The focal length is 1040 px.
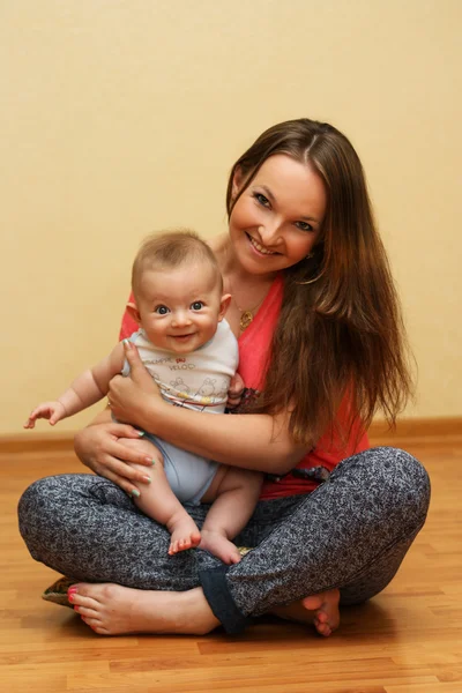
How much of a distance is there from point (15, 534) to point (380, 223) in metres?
1.56

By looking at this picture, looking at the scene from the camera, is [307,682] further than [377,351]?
No

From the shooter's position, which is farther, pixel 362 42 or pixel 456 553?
pixel 362 42

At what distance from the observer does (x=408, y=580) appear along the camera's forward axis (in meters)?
2.06

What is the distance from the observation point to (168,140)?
123 inches

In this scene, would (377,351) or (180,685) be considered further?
(377,351)

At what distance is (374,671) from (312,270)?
711 millimetres

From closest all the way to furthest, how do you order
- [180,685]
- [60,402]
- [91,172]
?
[180,685]
[60,402]
[91,172]

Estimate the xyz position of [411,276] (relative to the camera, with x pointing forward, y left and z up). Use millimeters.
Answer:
(3357, -582, 225)

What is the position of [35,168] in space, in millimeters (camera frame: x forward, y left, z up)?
(3090, 580, 529)

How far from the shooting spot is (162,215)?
10.4 feet

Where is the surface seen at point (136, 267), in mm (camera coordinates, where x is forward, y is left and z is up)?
(1738, 157, 132)

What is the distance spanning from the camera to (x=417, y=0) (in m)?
3.20

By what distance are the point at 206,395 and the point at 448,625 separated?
0.58 m

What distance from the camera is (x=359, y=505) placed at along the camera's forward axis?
64.5 inches

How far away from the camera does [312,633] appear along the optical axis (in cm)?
177

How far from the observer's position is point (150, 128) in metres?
3.12

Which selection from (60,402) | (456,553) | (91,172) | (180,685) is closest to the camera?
(180,685)

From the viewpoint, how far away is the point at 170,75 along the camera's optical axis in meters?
3.10

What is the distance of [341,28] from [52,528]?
2.03 metres

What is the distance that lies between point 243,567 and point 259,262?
0.53 meters

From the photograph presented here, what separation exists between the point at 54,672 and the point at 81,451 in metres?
0.42

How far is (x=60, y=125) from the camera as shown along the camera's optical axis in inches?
121
